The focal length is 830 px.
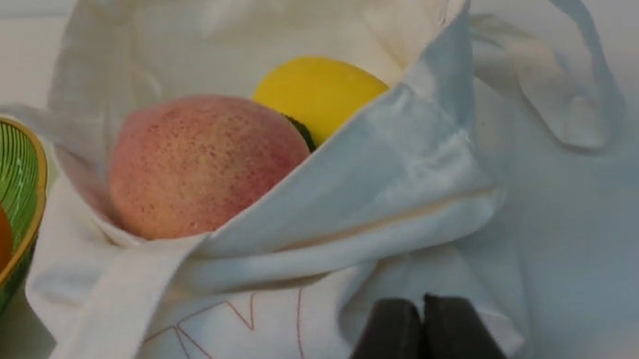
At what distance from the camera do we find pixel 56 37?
58.8 centimetres

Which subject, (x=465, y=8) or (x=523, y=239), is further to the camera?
(x=523, y=239)

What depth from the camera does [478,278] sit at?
0.310 meters

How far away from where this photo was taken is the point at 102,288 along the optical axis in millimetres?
249

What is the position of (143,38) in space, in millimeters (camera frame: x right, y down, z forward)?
(-87, -70, 420)

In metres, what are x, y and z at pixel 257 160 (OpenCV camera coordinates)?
(-0.022, -0.007, 0.294)

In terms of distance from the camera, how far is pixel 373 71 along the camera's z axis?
1.332 ft

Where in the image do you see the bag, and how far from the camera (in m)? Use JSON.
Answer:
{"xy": [265, 314], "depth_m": 0.247}

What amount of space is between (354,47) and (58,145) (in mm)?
154

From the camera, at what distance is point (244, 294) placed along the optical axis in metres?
0.253

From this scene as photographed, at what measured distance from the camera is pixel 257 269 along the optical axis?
0.256 metres

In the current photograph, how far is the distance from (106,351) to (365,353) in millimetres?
150

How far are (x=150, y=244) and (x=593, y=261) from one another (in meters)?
0.193

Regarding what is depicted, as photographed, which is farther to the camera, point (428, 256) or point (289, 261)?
point (428, 256)

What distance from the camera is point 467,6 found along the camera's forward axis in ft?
0.888

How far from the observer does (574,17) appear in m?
0.332

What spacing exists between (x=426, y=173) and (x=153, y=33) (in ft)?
0.712

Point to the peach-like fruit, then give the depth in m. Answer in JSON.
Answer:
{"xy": [202, 165], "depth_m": 0.291}
